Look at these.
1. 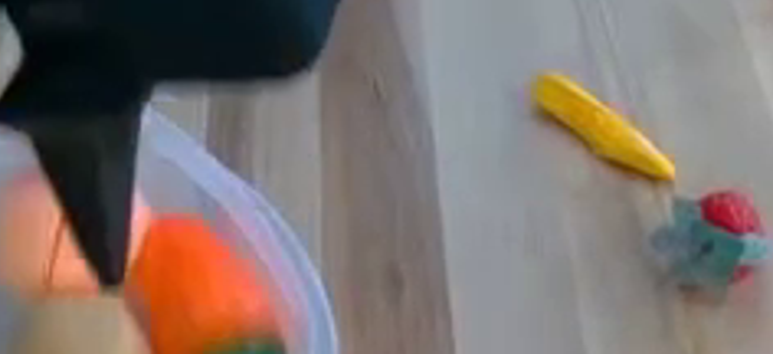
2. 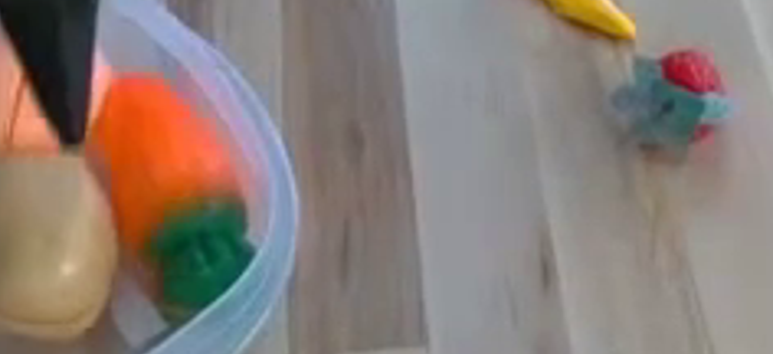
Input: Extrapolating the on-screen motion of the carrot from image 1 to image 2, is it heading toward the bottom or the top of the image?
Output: the top
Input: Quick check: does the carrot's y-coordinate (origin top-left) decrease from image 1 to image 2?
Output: yes
